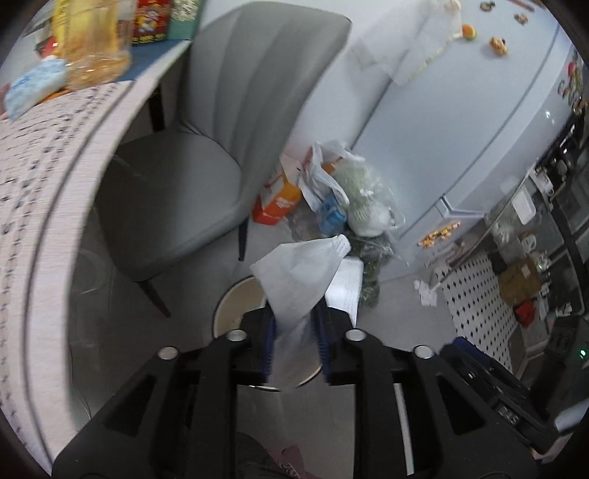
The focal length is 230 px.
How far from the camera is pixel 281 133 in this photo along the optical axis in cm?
38.0

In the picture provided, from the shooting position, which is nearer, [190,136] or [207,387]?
[207,387]

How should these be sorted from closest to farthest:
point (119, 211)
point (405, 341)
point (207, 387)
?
1. point (207, 387)
2. point (119, 211)
3. point (405, 341)

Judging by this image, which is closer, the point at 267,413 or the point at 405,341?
the point at 267,413

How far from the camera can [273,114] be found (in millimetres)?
380

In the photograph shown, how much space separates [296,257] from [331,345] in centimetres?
4.0

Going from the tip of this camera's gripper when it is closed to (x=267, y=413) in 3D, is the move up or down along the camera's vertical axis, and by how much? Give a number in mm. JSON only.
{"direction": "down", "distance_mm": 617}

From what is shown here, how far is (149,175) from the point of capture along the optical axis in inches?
18.75

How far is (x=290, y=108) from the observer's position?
1.122 feet

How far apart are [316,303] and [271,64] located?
1.720 ft

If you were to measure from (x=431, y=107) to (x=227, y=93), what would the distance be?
0.643 meters

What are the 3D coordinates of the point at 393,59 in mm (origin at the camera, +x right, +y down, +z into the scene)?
(361, -641, 576)

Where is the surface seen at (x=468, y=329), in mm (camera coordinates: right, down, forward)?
(1207, 648, 1115)

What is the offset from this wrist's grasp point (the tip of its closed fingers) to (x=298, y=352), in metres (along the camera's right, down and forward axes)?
(0.002, 0.021, -0.032)

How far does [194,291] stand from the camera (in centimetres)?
79.4

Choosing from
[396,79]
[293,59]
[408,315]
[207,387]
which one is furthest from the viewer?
[408,315]

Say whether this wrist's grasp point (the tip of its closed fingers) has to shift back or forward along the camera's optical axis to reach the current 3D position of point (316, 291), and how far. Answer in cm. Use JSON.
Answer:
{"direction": "back", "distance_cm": 3.9}

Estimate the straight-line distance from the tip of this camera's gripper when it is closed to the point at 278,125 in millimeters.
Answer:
333

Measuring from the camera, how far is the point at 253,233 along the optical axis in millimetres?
1015

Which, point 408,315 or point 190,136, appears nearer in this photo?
point 190,136

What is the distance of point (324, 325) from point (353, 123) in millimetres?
1002

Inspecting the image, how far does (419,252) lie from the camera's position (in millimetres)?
855

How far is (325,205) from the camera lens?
837 millimetres

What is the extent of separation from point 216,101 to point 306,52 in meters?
0.346

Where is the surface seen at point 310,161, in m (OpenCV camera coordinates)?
(0.061, -0.284, 0.832)

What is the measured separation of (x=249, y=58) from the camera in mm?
440

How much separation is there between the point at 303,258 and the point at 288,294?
16 mm
